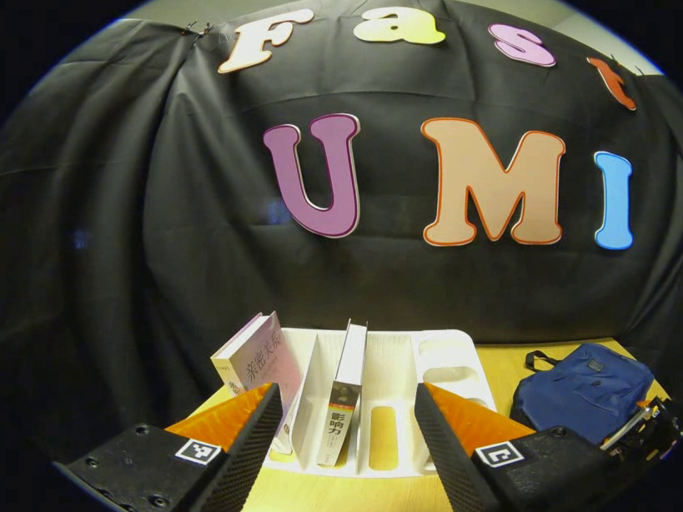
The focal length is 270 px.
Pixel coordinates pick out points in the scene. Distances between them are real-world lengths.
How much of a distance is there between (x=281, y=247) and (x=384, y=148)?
0.364 metres

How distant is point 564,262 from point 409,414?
0.544 meters

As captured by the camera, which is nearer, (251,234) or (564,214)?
(564,214)

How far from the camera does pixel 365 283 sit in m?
0.645

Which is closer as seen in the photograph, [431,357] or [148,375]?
[431,357]

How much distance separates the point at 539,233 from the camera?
1.585 ft

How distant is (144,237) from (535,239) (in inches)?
39.32

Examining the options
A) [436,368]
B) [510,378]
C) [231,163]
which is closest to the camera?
[436,368]

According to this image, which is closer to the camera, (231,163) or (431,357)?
(431,357)

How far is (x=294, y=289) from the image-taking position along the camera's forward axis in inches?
27.59

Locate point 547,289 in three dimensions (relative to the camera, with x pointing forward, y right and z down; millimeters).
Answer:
(522, 518, 86)

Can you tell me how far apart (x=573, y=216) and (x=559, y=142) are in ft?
0.668

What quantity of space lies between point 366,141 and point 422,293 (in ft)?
1.370

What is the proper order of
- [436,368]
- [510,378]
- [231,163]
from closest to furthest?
[436,368] < [510,378] < [231,163]

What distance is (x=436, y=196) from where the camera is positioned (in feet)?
1.709

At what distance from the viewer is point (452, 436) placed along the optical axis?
7.6 cm

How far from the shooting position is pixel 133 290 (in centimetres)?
56.5

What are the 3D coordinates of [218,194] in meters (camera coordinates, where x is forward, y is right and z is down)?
(0.624, -0.316, -0.184)

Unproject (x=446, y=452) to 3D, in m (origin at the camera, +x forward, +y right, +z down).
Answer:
(0.071, 0.040, 0.086)

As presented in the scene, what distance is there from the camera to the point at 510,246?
517mm

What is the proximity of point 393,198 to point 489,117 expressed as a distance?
305mm

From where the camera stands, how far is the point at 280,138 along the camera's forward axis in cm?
55.8

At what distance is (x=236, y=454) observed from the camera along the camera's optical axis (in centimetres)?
6.4
